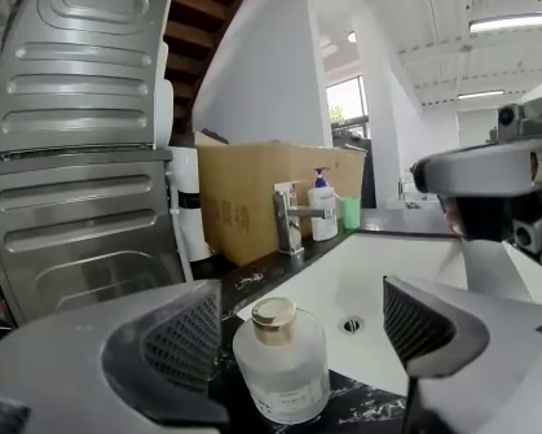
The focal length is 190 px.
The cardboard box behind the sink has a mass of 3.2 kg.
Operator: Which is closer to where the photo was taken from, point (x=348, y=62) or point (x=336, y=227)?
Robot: Point (x=336, y=227)
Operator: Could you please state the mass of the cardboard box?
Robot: The mass of the cardboard box is 3.2 kg.
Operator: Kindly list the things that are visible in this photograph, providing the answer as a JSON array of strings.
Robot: ["gripper jaws", "frosted bottle with a gold-coloured cap", "white sink", "dark countertop", "metal tap", "white bottle with a blue pump", "green cup-like object", "cardboard box", "ribbed metallic panels", "wooden stairs", "window", "ceiling lights"]
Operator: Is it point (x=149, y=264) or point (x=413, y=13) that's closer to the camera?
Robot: Point (x=149, y=264)
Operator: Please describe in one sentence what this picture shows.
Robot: The picture shows a gripper's jaws positioned around a frosted bottle with a gold-coloured cap beside a white sink, with a metal tap, a pump bottle and a large cardboard box behind it.
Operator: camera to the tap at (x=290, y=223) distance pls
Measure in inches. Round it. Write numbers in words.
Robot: Eighteen inches
